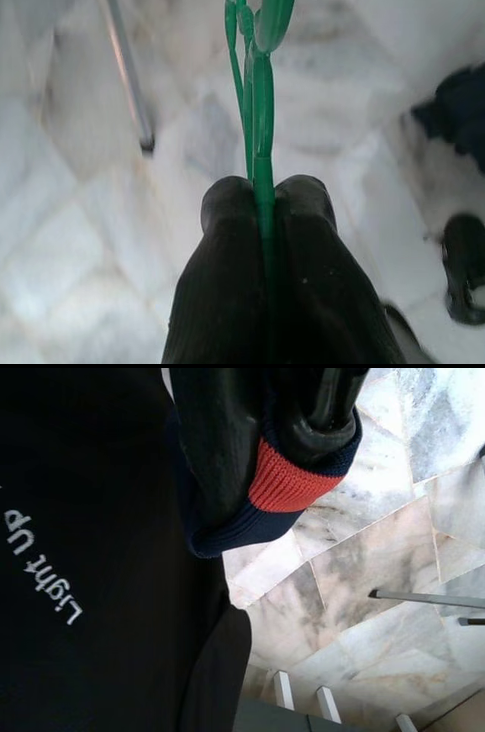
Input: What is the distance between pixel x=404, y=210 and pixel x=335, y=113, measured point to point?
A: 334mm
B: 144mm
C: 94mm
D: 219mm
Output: D: 219mm
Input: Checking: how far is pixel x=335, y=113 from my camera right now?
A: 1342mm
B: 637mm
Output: B: 637mm
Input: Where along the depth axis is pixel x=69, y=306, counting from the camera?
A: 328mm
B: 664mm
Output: B: 664mm
